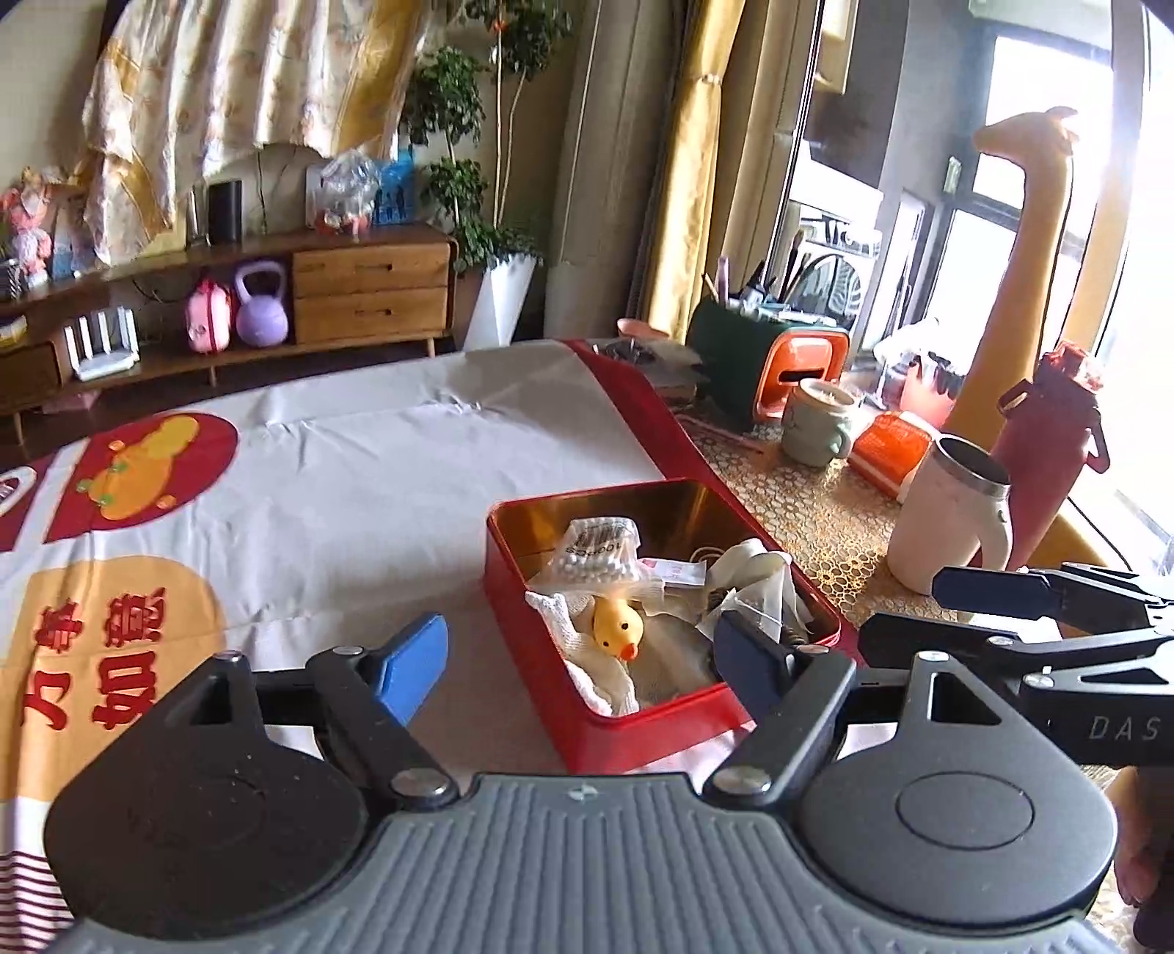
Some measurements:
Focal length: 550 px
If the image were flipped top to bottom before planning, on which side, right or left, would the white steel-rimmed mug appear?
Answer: right
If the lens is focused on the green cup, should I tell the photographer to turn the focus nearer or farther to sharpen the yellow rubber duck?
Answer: nearer
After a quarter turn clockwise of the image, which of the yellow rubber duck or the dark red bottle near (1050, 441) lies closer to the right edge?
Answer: the dark red bottle
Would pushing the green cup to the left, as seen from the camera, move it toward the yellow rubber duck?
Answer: yes
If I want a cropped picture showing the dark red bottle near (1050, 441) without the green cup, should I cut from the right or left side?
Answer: left
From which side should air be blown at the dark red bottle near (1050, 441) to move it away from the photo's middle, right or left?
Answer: left
